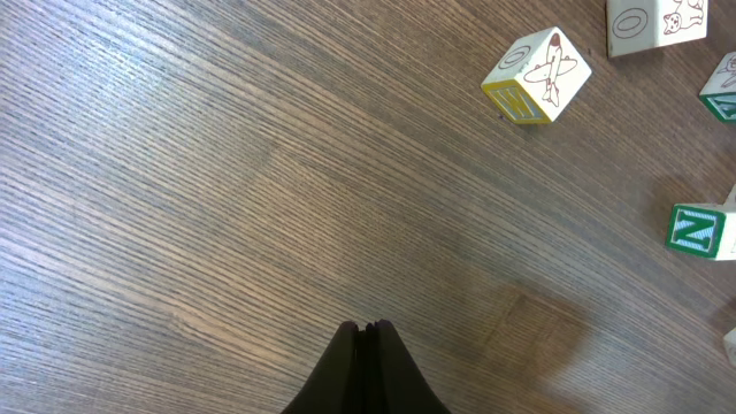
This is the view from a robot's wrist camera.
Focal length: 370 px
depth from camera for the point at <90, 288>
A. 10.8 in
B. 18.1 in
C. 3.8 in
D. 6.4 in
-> D
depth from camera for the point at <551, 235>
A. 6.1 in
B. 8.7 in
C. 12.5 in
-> B
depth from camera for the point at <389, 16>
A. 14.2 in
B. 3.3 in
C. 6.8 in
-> C
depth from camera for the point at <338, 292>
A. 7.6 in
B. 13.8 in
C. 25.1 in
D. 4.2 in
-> A
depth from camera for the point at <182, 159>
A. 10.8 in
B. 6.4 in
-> B
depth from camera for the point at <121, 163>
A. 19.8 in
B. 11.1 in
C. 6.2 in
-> C
